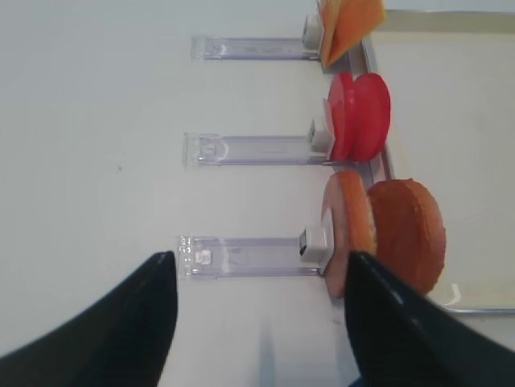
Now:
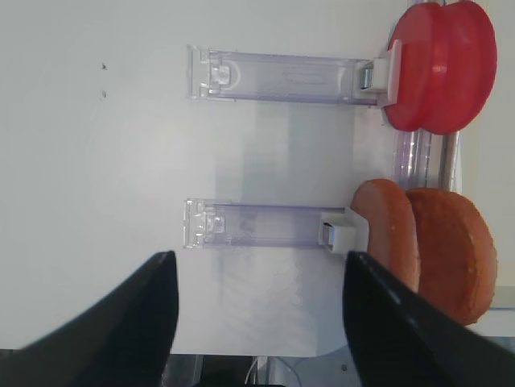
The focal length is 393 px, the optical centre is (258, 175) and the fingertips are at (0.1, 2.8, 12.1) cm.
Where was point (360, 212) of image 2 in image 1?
[325, 206]
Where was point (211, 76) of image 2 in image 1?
[201, 150]
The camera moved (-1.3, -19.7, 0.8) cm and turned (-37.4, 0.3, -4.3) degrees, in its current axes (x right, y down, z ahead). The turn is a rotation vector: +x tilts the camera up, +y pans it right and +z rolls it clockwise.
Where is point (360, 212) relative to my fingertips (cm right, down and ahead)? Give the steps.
Match in image 1: (325, 206)
Lens distortion: small
Corrected for the turn = (325, 206) rotated by (37.4, -0.3, 4.3) degrees = (343, -72)
Shift in y = -72 − 212 = -284 px
Pixels from centre = -72 − 175 = -247 px
Depth = (focal length × move down − pixels from centre × move ahead) ÷ shift = (393 × (-19.7) − (-247) × 0.8) ÷ (-284) = (-7742.1 − (-197.6)) ÷ (-284) = -7544.5 ÷ (-284) = 26.6 cm
Right of the camera = (x − centre x) × depth ÷ focal length = (360 − 258) × 26.6 ÷ 393 = 6.9 cm
Down from the camera = (y − centre y) × depth ÷ focal length = (212 − 175) × 26.6 ÷ 393 = 2.5 cm
Offset = (right, down, depth) − fingertips = (6.9, 2.5, 26.6) − (0.1, 2.8, 12.1) = (6.8, -0.3, 14.5) cm
Would closing now pinch that exact spot? no
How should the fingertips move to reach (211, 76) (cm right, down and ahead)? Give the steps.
Match in image 1: (201, 150)
Lens distortion: small
Corrected for the turn = (201, 150) rotated by (37.4, -0.3, 4.3) degrees = (195, -174)
Shift in y = -174 − 76 = -250 px
Pixels from centre = -174 − 175 = -349 px
Depth = (focal length × move down − pixels from centre × move ahead) ÷ shift = (393 × (-19.7) − (-349) × 0.8) ÷ (-250) = (-7742.1 − (-279.2)) ÷ (-250) = -7462.9 ÷ (-250) = 29.9 cm
Right of the camera = (x − centre x) × depth ÷ focal length = (211 − 258) × 29.9 ÷ 393 = -3.6 cm
Down from the camera = (y − centre y) × depth ÷ focal length = (76 − 175) × 29.9 ÷ 393 = -7.5 cm
Offset = (right, down, depth) − fingertips = (-3.6, -7.5, 29.9) − (0.1, 2.8, 12.1) = (-3.7, -10.3, 17.8) cm
Would closing now pinch that exact spot? no
